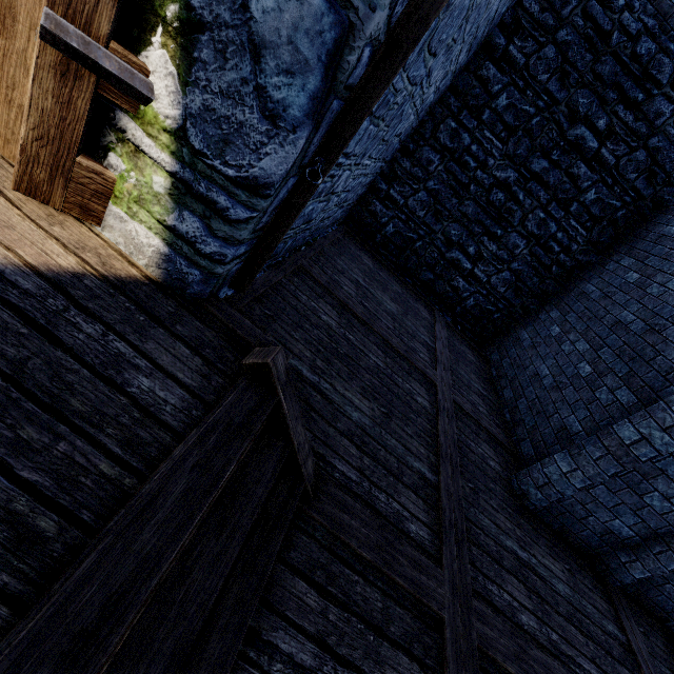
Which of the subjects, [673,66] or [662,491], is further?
[673,66]

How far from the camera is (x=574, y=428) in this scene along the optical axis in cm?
483

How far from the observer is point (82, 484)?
1179 mm

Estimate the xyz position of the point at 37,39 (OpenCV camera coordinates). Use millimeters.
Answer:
(-1266, -1257, 1424)

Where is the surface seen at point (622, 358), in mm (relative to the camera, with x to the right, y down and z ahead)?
(4229, 319, 4984)

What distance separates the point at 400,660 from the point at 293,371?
7.02 ft

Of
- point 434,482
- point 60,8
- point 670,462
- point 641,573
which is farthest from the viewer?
point 641,573

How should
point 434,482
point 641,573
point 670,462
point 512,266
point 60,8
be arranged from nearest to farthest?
1. point 60,8
2. point 434,482
3. point 670,462
4. point 641,573
5. point 512,266

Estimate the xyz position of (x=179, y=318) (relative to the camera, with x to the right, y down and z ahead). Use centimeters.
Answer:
(-92, -11, 196)

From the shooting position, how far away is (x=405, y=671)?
201cm

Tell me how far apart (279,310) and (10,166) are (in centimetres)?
226

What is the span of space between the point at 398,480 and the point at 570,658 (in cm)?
219

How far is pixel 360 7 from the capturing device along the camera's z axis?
132 cm

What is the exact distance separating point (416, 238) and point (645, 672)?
7248 millimetres

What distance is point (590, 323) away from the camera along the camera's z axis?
605 centimetres

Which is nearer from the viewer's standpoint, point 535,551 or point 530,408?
point 535,551

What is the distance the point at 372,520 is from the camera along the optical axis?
2.55 metres

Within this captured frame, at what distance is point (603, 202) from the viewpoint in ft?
22.3

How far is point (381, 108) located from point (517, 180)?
4891 mm

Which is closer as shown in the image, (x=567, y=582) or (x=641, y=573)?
(x=567, y=582)

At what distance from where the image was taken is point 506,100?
635 cm

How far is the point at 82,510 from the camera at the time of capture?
1136mm

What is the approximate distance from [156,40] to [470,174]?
6808 mm
